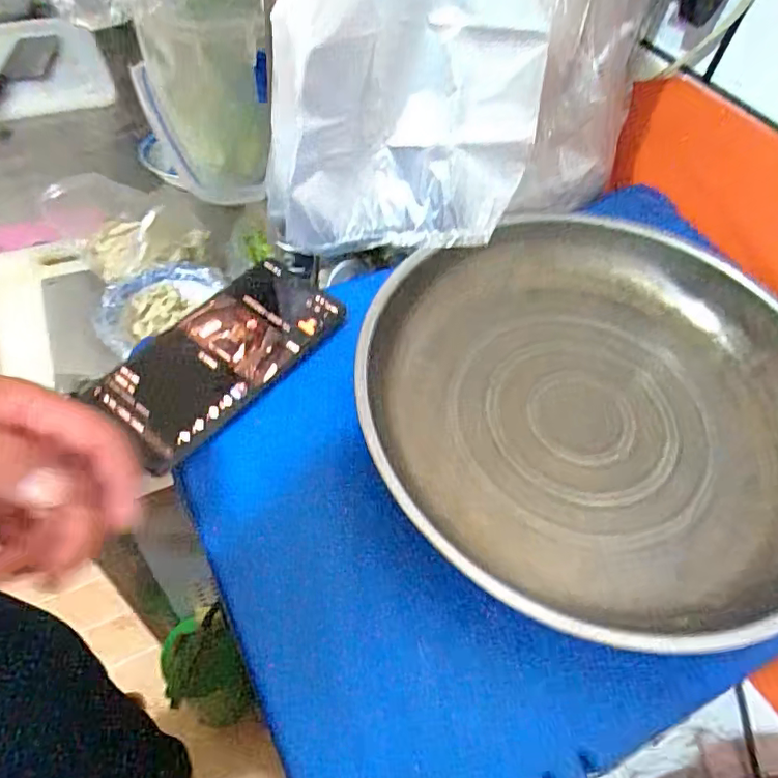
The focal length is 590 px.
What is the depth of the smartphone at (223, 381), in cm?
36.4
